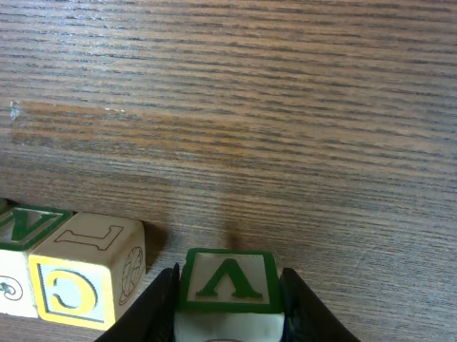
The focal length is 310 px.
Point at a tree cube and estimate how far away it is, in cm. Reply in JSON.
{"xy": [87, 264], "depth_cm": 10.1}
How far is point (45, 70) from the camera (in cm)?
10.9
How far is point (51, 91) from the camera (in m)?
0.11
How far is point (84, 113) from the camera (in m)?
0.11
